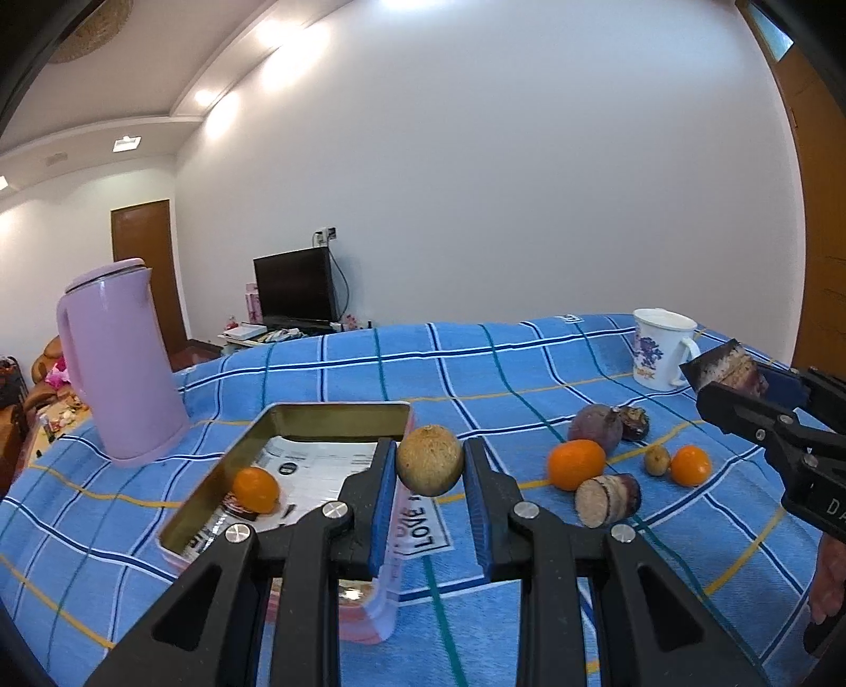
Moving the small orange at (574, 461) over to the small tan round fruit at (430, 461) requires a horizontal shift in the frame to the left.
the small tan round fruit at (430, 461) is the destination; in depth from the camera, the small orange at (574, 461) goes closer
